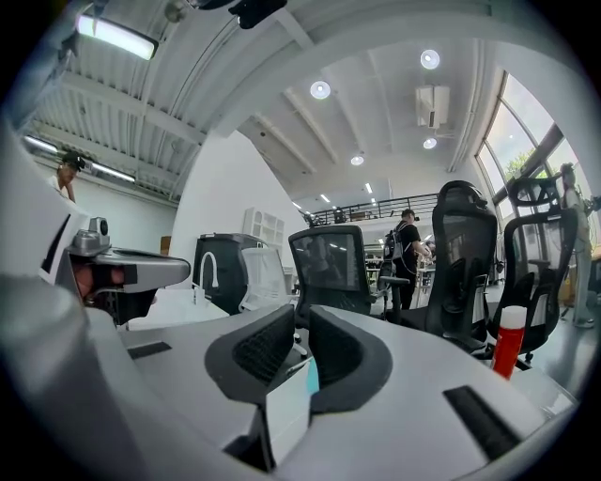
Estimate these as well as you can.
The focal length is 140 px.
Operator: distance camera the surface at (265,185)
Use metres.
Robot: 3.35
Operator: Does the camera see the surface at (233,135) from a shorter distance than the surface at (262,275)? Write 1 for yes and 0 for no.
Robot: 0
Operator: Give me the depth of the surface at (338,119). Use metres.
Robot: 4.31
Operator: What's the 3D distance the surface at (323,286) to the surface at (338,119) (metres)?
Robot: 6.00
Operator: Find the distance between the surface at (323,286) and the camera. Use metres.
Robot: 0.79
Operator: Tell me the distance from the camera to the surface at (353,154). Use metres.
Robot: 5.81
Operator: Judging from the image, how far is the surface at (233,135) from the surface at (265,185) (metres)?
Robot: 1.38
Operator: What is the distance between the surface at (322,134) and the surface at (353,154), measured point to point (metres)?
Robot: 1.79
